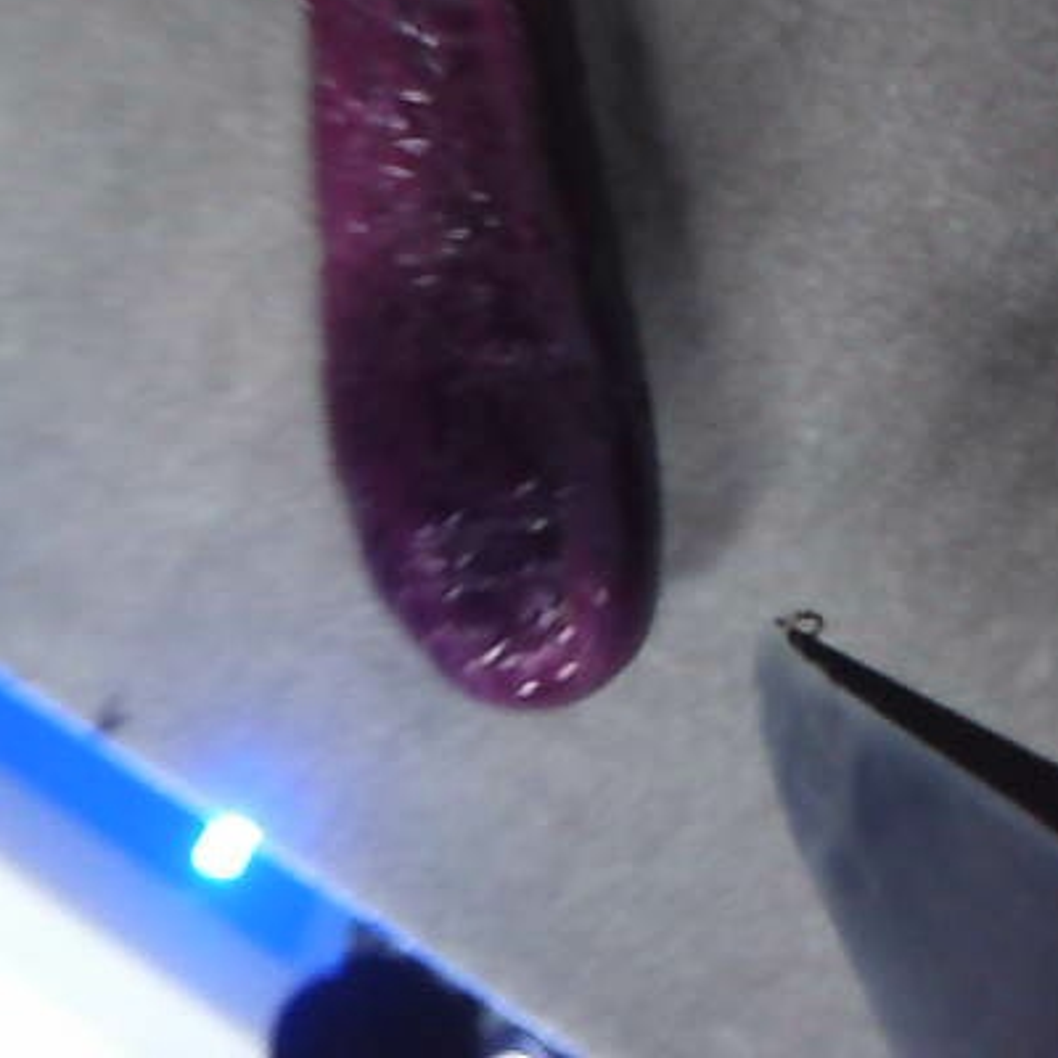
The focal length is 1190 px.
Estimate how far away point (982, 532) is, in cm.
17.7
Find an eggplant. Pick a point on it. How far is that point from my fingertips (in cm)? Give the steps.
Where the fingertips would meet: pixel (356, 649), depth ≈ 13.4 cm
Eggplant: pixel (469, 292), depth ≈ 15.3 cm
Ahead = object depth - fingertip depth = 15.3 - 13.4 = 1.9 cm
Right of the fingertips ≈ 1.5 cm
Down from the fingertips ≈ -4.2 cm
Straight-line distance = sqrt(ahead^2 + right^2 + down^2) = sqrt(1.9^2 + 1.5^2 + (-4.2)^2) = 4.8 cm
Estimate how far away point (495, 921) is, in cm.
20.5
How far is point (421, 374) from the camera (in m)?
0.15
